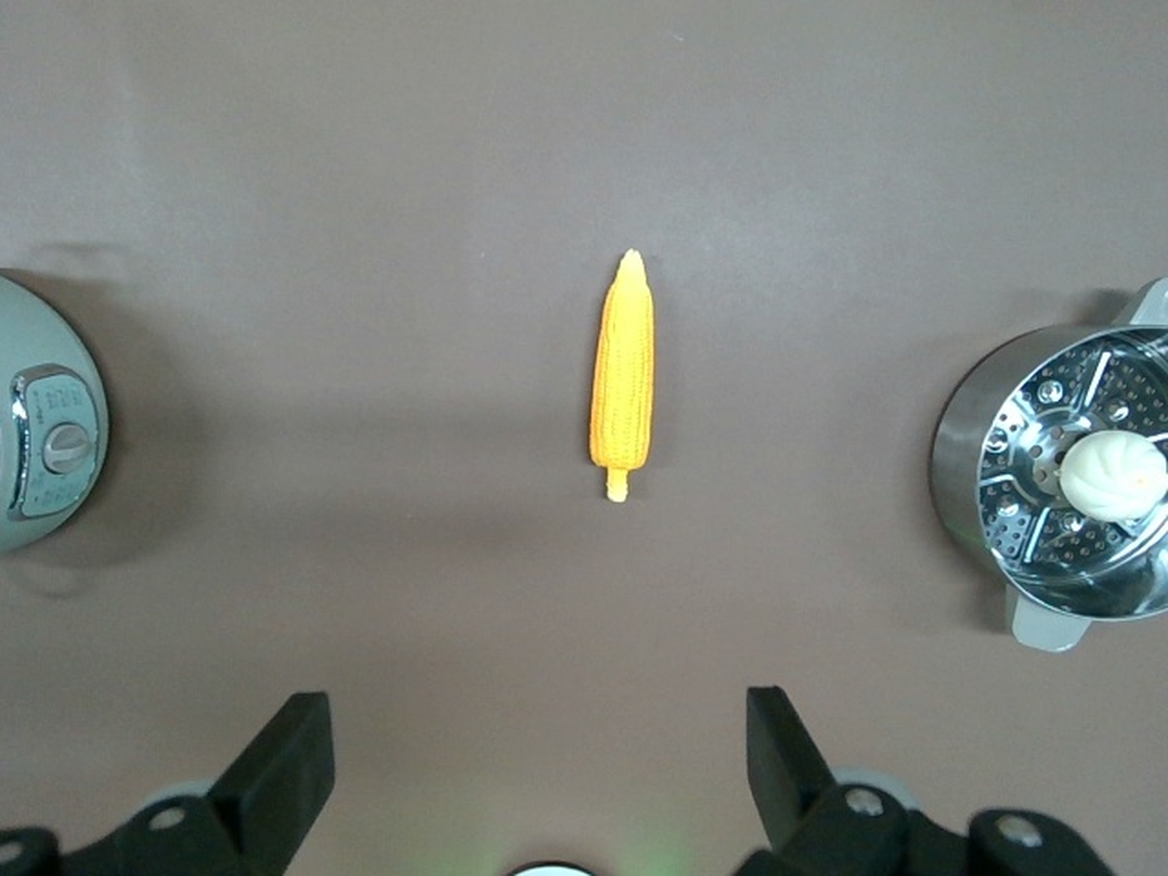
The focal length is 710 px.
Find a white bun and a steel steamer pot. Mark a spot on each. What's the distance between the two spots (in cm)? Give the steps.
White bun: pixel (1117, 471), depth: about 57.4 cm
Steel steamer pot: pixel (977, 458), depth: about 55.3 cm
Difference across the image: about 12.9 cm
Depth difference = 57.4 - 55.3 = 2.1 cm
Straight-line distance = sqrt(difference across the image^2 + depth difference^2) = sqrt(12.9^2 + 2.1^2) = 13.1 cm
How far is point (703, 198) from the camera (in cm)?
58.5
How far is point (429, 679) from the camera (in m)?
0.671
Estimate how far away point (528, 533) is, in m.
0.642
